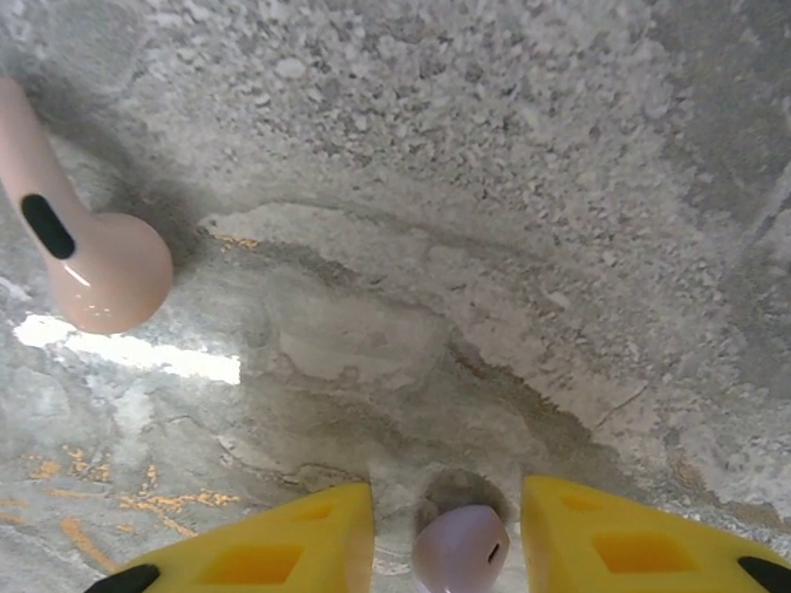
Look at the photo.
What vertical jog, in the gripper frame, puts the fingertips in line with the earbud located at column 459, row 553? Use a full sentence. In the tool frame, the earbud located at column 459, row 553's up/down displacement from the approach line is 0.3 centimeters down.
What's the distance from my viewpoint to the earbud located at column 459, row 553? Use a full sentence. The earbud located at column 459, row 553 sits 8.8 centimeters from the camera.
